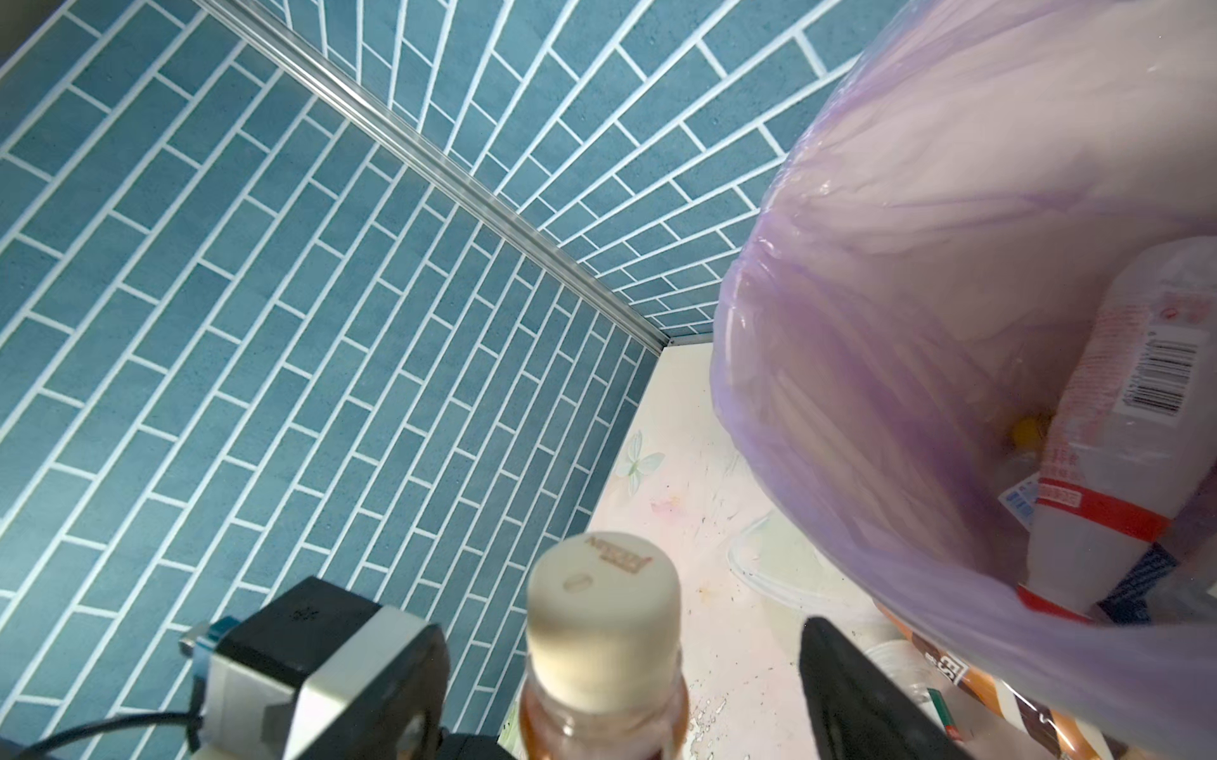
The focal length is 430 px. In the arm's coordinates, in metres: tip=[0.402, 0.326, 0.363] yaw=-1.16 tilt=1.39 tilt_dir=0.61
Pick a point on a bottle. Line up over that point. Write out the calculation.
Bottle: at (1096, 455)
Where the gripper would land: (614, 643)
Gap right in the image ≈ 0.120 m
Gap up in the image ≈ 0.110 m
Image right, in the arm's axes = (cos(yaw), sin(yaw)) = (cos(-1.16), sin(-1.16)) = (0.399, -0.917)
Image up, in the arm's axes = (-sin(yaw), cos(yaw)) = (0.917, 0.399)
Move = gap right × image right + gap up × image up = 0.120 × (0.399, -0.917) + 0.110 × (0.917, 0.399) = (0.149, -0.066) m
New position = tip + move = (0.402, 0.326) + (0.149, -0.066) = (0.551, 0.260) m
Distance to move = √(0.149² + (-0.066)²) = 0.163 m
Lined up before moving (within 0.02 m)? 0.163 ≥ 0.02, so no
